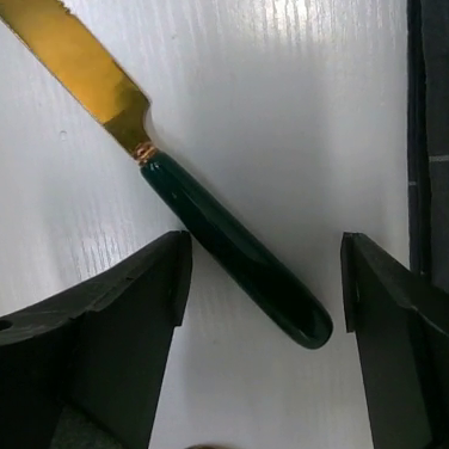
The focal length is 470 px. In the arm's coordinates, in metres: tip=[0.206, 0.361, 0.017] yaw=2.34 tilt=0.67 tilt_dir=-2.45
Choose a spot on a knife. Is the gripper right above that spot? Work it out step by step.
Knife: pixel (129, 121)
Going straight down, the gripper lands at: (264, 242)
Offset right in the image ≈ -0.040 m
Offset up in the image ≈ 0.038 m
Image right, in the arm's axes = (cos(yaw), sin(yaw)) = (cos(2.34), sin(2.34)) = (-0.696, 0.718)
Image up, in the arm's axes = (-sin(yaw), cos(yaw)) = (-0.718, -0.696)
Move = offset right * image right + offset up * image up = -0.040 * (-0.696, 0.718) + 0.038 * (-0.718, -0.696) = (0.001, -0.055) m
New position = tip + move = (0.206, 0.361) + (0.001, -0.055) = (0.207, 0.306) m
Distance to move = sqrt(0.001^2 + (-0.055)^2) = 0.055 m
Lined up (within 0.02 m)? 0.055 >= 0.02, so no
